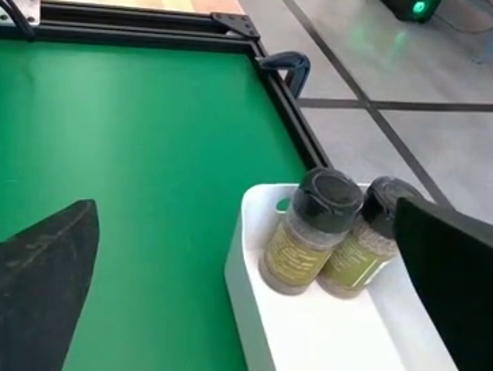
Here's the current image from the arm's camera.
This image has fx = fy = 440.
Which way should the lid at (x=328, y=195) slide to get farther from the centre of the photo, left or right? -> Right
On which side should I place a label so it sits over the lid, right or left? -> Right
